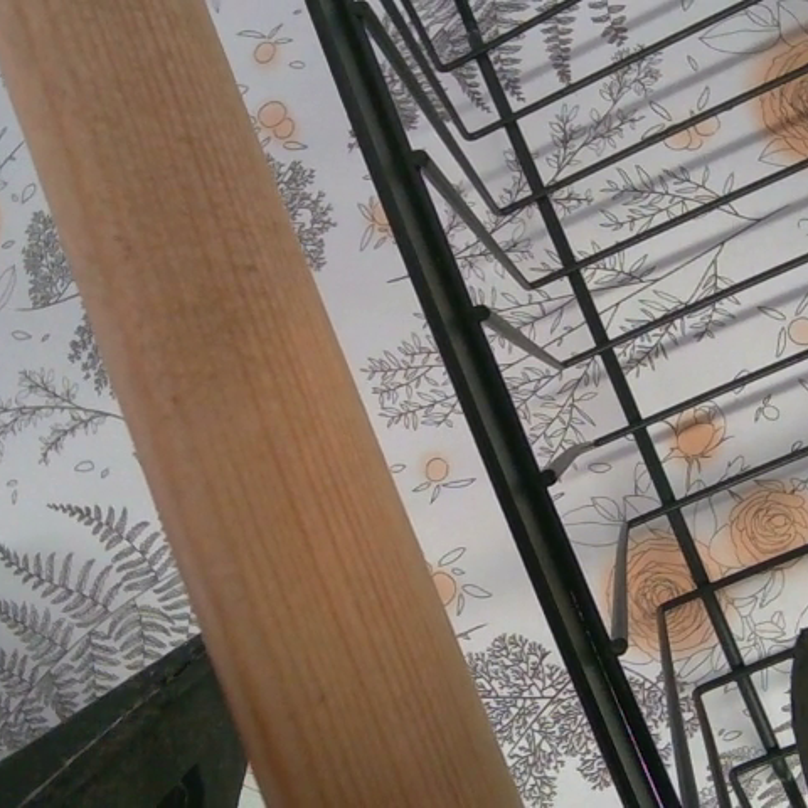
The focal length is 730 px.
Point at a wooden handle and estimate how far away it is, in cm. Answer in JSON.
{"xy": [362, 722], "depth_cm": 6.5}
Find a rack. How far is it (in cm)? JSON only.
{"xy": [465, 85], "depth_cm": 26.0}
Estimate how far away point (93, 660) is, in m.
0.280
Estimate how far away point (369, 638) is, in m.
0.067
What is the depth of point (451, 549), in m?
0.257
